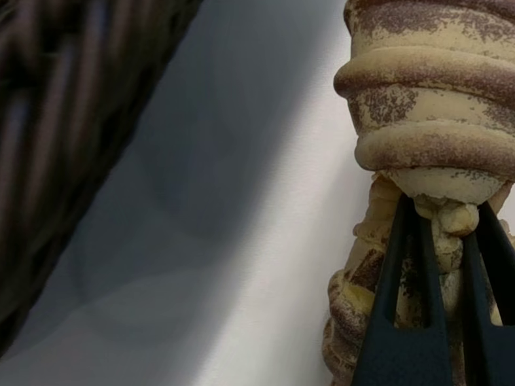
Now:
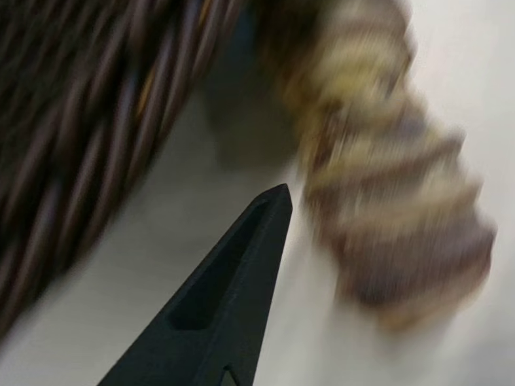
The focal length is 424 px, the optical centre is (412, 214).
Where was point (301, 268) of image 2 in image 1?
[262, 374]
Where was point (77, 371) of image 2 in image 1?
out of view
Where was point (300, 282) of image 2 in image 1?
out of view
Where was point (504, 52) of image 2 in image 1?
hidden
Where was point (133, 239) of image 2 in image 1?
[50, 369]
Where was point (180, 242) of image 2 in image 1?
[111, 364]
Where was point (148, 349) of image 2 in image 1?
on the gripper
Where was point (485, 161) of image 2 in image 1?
hidden
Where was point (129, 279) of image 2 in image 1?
out of view
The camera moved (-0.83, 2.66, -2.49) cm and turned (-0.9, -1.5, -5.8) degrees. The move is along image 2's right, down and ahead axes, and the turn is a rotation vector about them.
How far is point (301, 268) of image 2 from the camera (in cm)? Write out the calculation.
In image 1: (262, 374)
Lens distortion: small
Without the rotation = (262, 374) rotated by (0.9, 1.5, 5.8) degrees = (260, 350)
Parallax in y = 350 − 268 = 82 px
Pixels from centre = 350 − 214 = 136 px
Depth = (focal length × move down − pixels from centre × move ahead) ÷ parallax = (424 × 2.66 − 136 × (-2.49)) ÷ 82 = (1127.84 − (-338.64)) ÷ 82 = 1466.48 ÷ 82 = 17.9 cm
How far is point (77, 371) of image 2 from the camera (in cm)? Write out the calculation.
In image 1: out of view, so can't triangulate
Depth ≈ 15.3 cm
